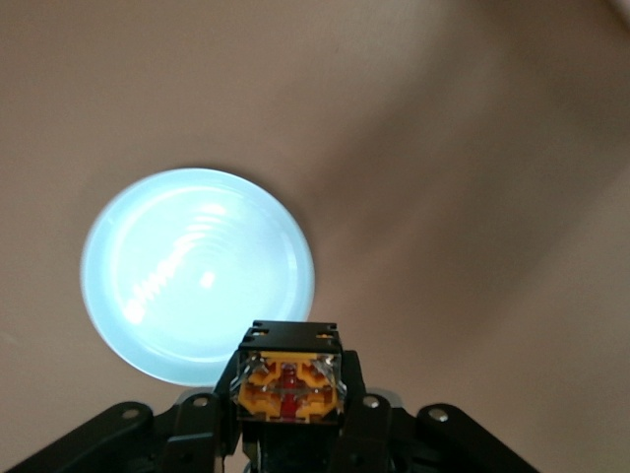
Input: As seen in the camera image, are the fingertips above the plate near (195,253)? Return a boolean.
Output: False
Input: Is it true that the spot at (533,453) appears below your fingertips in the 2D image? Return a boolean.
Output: True
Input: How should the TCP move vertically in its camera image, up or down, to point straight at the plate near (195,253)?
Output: up
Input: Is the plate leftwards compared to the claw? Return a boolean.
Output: True
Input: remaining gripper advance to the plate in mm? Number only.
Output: 163
